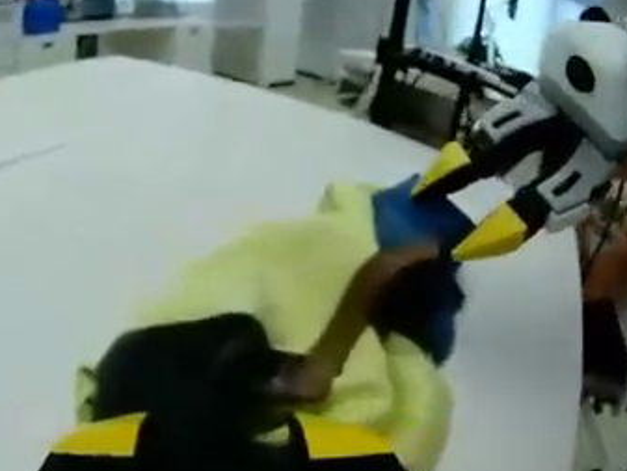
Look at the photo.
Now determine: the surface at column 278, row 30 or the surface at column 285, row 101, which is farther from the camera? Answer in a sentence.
The surface at column 278, row 30 is farther.
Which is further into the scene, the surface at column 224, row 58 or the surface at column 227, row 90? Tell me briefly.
Probably the surface at column 224, row 58.
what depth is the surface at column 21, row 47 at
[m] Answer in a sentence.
The depth is 1.59 m.
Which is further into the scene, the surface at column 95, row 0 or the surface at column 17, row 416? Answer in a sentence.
The surface at column 95, row 0 sits farther back.
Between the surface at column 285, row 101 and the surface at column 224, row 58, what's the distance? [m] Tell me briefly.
roughly 3.68 m
